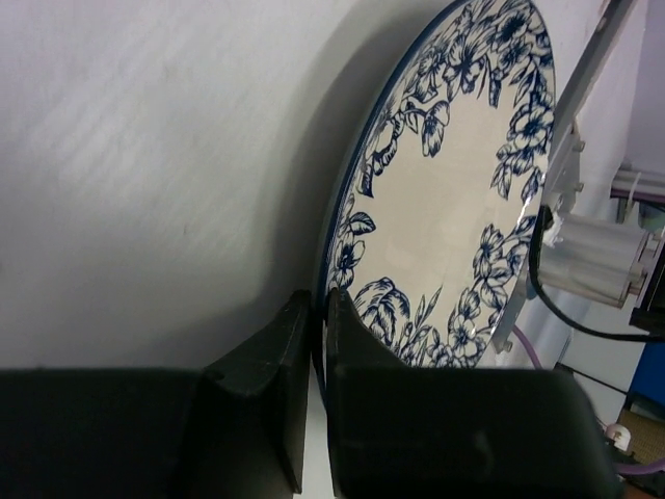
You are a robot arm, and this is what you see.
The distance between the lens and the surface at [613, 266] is 12.4in.
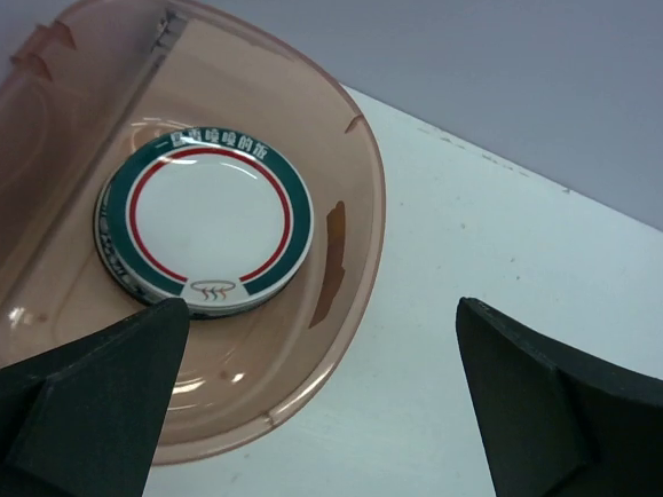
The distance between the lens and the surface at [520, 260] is 25.6in.
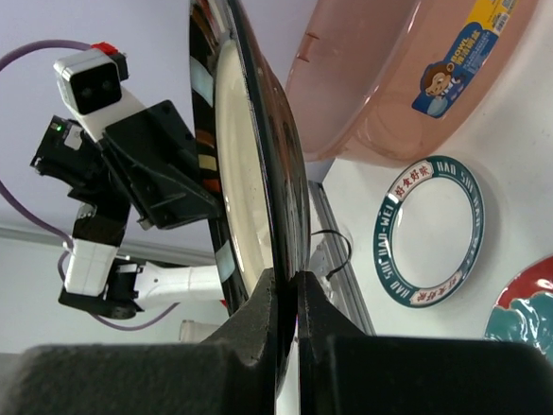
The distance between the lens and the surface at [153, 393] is 1.2in.
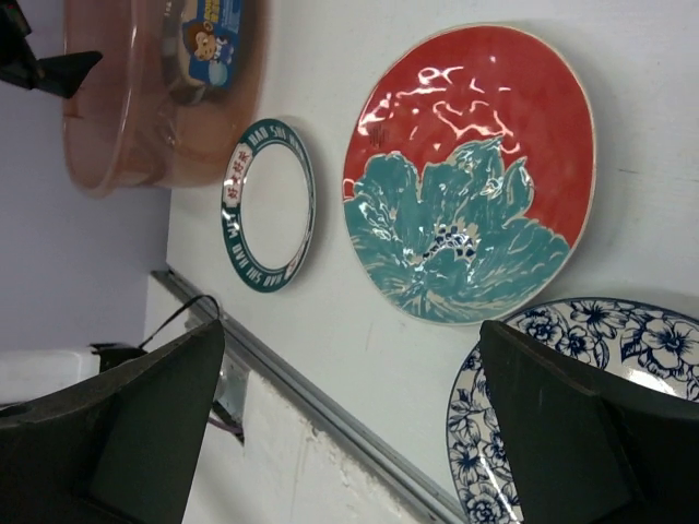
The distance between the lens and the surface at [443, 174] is 12.9in.
